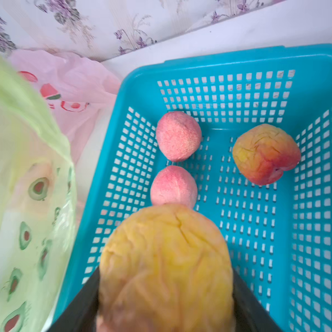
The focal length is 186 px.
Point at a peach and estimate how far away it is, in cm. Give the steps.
Location: (167, 265)
Endpoints: (99, 267), (231, 267)
Size in pixels = 231 - 99 = 132 px
Real size ~ 5.5 cm
Distance from the camera = focal length * real size / size in pixels = 186 * 5.5 / 132 = 7.8 cm
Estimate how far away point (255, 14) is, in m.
0.352
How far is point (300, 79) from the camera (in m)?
0.212
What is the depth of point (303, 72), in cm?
20.6
